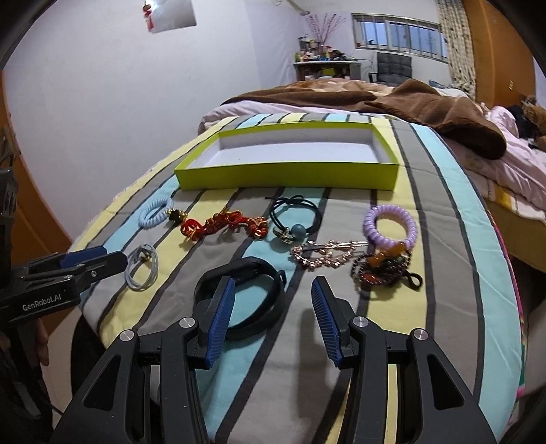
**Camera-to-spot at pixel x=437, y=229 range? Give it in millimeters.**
154 mm

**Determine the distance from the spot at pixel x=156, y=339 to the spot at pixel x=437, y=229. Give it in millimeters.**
227 mm

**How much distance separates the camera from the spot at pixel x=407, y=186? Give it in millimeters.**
207 mm

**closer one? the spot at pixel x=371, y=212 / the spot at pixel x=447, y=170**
the spot at pixel x=371, y=212

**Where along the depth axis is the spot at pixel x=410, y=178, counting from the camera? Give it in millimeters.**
219 mm

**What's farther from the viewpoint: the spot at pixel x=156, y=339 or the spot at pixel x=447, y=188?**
the spot at pixel x=447, y=188

